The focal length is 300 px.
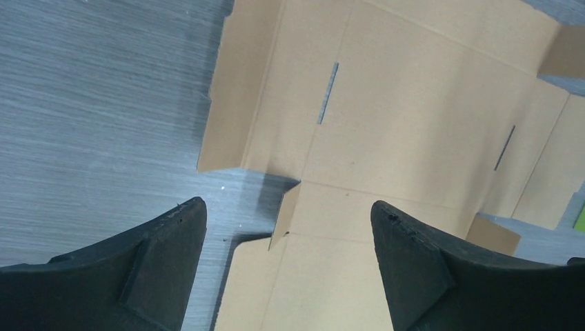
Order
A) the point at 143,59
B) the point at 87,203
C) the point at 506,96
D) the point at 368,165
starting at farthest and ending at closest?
1. the point at 506,96
2. the point at 368,165
3. the point at 87,203
4. the point at 143,59

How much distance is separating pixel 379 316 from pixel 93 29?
0.445 metres

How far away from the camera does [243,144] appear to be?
27.9cm

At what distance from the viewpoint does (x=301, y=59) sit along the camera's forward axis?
27.2cm

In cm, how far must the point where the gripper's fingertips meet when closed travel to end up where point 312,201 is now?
17.3

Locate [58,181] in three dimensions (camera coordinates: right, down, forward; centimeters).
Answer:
(-19.6, 1.1, 24.7)

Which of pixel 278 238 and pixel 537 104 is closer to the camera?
pixel 278 238

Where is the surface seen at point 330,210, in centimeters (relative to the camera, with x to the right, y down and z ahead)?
(4.2, 4.8, 32.9)

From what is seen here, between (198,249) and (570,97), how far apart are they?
0.486 meters

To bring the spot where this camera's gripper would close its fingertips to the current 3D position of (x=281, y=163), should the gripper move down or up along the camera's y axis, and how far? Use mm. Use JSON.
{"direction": "up", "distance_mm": 22}

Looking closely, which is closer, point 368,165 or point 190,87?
point 190,87

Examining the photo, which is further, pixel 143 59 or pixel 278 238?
pixel 278 238

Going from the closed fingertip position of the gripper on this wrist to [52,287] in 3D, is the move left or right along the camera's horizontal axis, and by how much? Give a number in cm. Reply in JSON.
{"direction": "left", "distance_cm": 4.1}

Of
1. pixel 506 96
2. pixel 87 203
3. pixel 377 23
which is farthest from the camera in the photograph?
pixel 506 96

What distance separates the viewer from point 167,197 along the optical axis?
0.276 metres

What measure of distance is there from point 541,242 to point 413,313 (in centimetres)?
50.3

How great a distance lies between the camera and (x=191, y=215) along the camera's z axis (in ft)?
0.412

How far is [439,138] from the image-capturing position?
341 mm

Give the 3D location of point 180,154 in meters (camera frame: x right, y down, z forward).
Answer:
(-0.101, -0.012, 0.268)

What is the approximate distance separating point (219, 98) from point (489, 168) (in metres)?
0.347

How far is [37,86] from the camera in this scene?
0.224 meters

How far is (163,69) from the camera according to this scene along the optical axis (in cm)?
24.4

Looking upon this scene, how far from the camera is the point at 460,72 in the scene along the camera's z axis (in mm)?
323

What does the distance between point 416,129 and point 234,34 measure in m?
0.218

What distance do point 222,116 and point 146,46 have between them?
83mm

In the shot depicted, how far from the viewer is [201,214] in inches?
5.54

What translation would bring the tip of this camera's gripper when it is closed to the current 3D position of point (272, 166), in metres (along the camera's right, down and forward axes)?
(-0.017, -0.019, 0.146)
